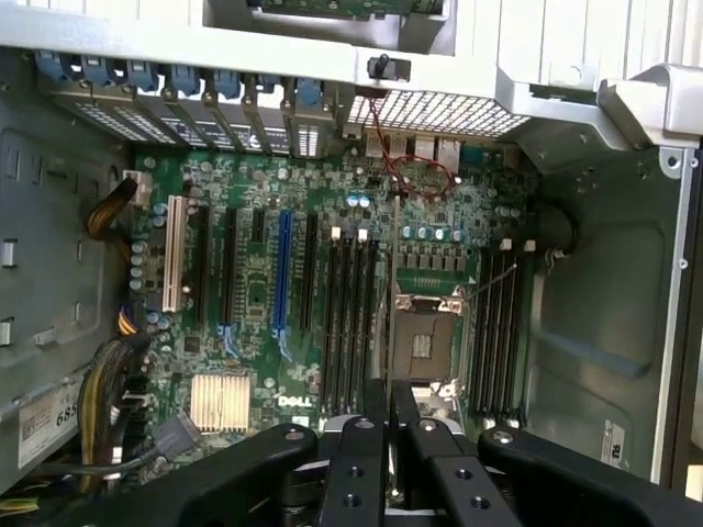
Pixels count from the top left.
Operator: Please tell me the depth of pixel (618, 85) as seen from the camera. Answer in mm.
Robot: 206
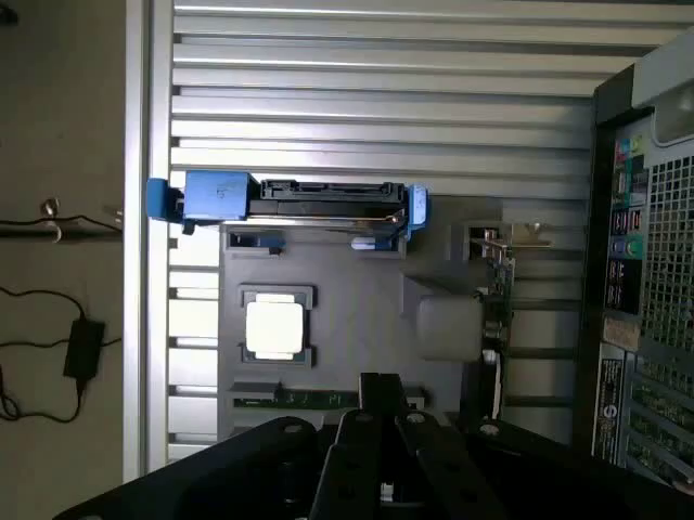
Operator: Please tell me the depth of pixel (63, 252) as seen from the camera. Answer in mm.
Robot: 1192
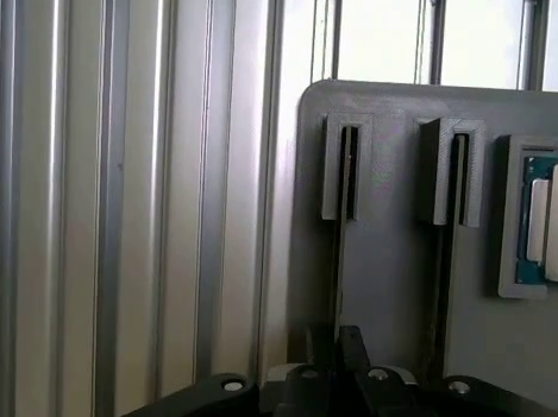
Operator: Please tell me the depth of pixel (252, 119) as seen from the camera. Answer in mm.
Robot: 180
